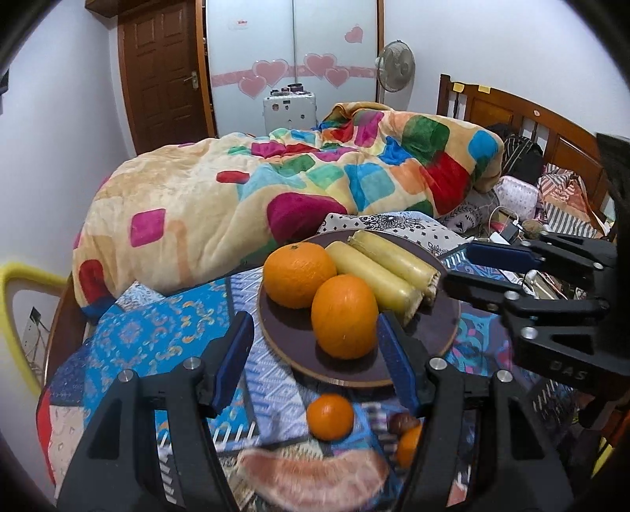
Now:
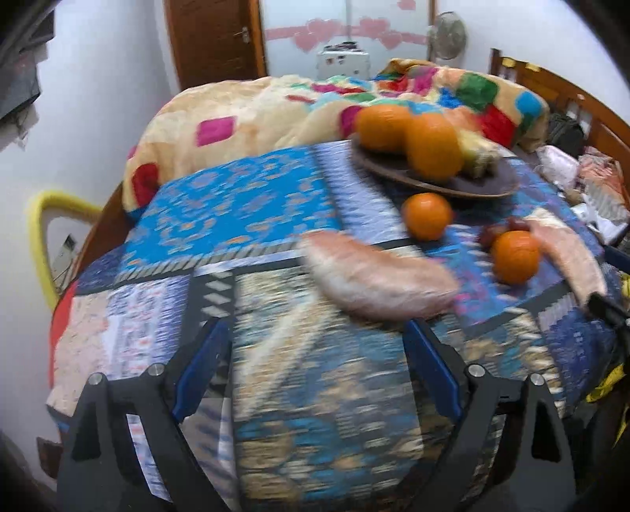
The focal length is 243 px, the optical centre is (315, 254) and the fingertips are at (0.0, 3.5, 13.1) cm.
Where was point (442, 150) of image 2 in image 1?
[352, 335]
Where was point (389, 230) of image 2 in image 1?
[296, 423]
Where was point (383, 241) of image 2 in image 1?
[290, 438]
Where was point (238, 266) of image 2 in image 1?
[171, 453]
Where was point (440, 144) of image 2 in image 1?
[350, 330]
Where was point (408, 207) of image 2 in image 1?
[307, 415]
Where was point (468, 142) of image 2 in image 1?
[397, 283]
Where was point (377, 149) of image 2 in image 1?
[287, 307]
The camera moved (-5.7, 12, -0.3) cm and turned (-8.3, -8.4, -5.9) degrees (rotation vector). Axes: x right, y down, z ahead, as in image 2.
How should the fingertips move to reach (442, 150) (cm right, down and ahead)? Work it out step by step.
Same point in image 1: (352, 335)
Lens distortion: too large to triangulate
Depth ≈ 16.2 cm
Right of the camera ≈ 10.1 cm
Down from the camera ≈ -8.3 cm
Offset = (right, down, depth) - fingertips = (10.1, -8.3, 16.2) - (0.0, 3.5, 13.1) = (10.1, -11.8, 3.1) cm
Would closing now pinch that exact spot? no
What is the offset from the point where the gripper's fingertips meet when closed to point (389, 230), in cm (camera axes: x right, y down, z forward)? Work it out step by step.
Same point in image 1: (296, 423)
Lens distortion: too large to triangulate
Depth ≈ 16.9 cm
Right of the camera ≈ 5.3 cm
Down from the camera ≈ -1.7 cm
Offset = (right, down, depth) - fingertips = (5.3, -1.7, 16.9) - (0.0, 3.5, 13.1) = (5.3, -5.2, 3.8) cm
Would closing now pinch that exact spot? no
